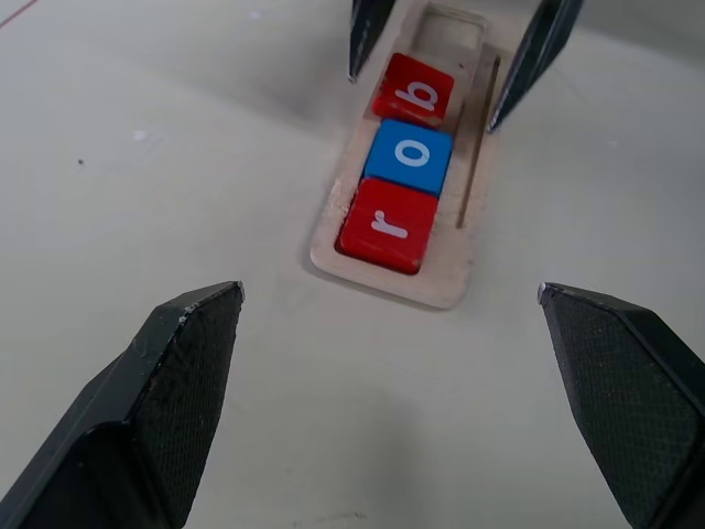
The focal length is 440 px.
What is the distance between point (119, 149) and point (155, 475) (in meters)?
0.148

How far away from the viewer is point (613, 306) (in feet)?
0.251

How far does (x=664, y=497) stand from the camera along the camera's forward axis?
0.062 metres

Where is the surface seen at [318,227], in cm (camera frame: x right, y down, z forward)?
(-1.3, -1.5, 16.0)

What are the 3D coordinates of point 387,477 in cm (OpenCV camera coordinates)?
(1.0, 6.3, 12.8)

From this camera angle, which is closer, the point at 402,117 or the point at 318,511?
the point at 318,511

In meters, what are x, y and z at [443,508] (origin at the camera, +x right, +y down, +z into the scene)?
(0.026, 0.070, 0.124)

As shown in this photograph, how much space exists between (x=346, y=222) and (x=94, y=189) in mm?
96

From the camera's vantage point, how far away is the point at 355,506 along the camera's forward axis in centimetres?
12.4

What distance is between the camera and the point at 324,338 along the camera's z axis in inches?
5.69

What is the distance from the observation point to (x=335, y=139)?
0.184 metres

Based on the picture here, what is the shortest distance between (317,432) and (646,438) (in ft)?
0.293

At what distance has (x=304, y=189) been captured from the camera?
171mm

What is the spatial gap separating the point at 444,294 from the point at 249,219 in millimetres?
77

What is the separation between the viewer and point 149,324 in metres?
0.070

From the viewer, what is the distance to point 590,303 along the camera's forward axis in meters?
0.082

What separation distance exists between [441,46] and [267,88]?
8.8 cm

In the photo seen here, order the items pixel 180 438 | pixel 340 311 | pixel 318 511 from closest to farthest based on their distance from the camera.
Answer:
pixel 180 438, pixel 318 511, pixel 340 311

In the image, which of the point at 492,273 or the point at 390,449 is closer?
the point at 390,449

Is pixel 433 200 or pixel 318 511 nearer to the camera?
pixel 318 511

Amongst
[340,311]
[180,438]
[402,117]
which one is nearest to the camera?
[180,438]

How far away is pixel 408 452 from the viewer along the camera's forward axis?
0.432 ft

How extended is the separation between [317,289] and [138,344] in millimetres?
89
